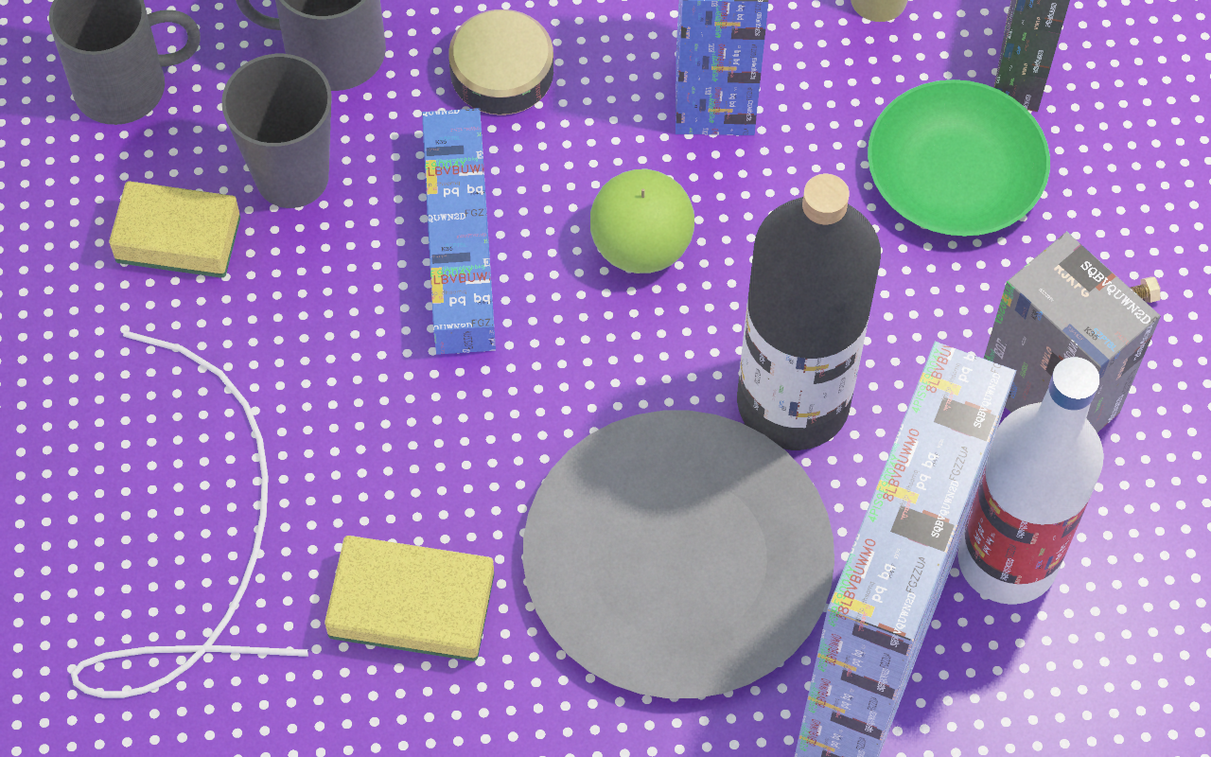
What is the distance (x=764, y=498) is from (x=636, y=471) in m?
0.10

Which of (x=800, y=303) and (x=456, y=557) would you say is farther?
(x=456, y=557)

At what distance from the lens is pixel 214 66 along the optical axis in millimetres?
2116

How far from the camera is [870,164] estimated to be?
6.711ft

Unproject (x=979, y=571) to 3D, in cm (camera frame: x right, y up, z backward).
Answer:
(27.4, -14.1, -188.2)

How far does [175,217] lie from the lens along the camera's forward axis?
6.606 feet

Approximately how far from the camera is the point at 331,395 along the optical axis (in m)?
1.98

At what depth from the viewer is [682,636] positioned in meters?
1.89

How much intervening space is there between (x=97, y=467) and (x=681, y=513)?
44.5cm

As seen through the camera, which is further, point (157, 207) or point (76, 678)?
point (157, 207)

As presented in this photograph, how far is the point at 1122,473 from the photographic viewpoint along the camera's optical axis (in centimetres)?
195.5

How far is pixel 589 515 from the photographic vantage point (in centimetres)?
193.1

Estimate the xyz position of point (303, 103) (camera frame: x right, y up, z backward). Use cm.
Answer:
(-23.9, 21.7, -202.7)

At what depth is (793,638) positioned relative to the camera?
1.88 meters

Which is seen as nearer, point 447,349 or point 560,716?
point 560,716

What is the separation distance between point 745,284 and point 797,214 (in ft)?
0.98

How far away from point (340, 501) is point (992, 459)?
0.50 meters
